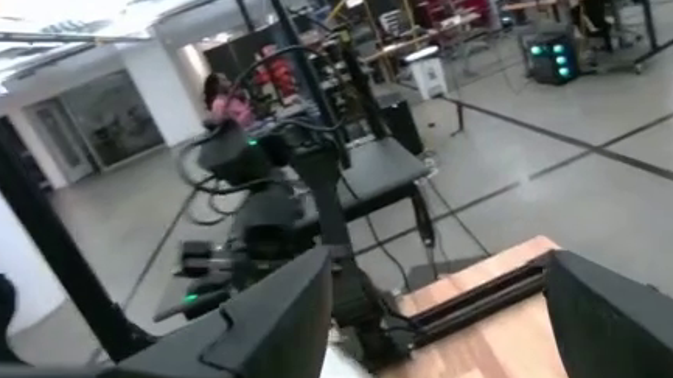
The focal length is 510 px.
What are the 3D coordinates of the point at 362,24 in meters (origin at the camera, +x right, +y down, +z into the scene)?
(0.323, -1.948, 5.956)

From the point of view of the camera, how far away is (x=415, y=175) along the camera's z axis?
1.301 meters

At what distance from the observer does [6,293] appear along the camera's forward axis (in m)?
0.939

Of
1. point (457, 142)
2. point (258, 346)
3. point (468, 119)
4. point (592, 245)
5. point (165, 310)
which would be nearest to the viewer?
point (258, 346)

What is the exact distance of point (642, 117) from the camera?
138.34 inches

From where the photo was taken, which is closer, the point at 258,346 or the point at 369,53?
the point at 258,346

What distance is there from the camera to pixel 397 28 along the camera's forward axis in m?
6.066

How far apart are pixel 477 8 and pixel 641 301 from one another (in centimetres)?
665.7

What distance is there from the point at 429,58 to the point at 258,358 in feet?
21.183

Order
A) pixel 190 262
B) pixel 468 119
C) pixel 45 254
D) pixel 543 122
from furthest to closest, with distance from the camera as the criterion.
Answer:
pixel 468 119 → pixel 543 122 → pixel 45 254 → pixel 190 262

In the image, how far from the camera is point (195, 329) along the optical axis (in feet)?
0.236

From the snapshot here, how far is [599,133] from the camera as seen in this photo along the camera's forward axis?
3.564 m

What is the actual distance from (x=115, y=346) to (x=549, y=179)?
300.6 centimetres

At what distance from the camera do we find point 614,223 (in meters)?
2.505

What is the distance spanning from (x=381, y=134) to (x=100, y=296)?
1112mm

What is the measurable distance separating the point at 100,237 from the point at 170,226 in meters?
0.900

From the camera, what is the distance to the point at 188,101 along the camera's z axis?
5.904 meters

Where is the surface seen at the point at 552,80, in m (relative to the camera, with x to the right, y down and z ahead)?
(2.293, -1.157, 5.129)

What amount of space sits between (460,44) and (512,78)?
92.3 centimetres

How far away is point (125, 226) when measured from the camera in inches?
222.90

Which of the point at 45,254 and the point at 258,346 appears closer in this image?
the point at 258,346

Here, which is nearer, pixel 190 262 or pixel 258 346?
pixel 258 346

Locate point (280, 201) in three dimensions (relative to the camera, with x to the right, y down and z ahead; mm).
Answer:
(-66, 15, 628)
